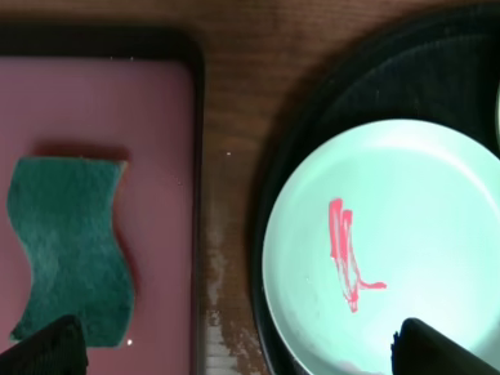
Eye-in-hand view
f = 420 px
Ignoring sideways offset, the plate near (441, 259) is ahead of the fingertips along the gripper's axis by 6.4 in.
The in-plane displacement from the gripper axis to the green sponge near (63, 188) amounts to 4.2 in left and 1.5 in down.
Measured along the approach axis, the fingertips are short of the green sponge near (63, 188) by 6.2 in.
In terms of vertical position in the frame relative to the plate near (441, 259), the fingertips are further down.
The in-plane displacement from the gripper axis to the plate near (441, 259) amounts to 5.4 in right and 3.7 in down.
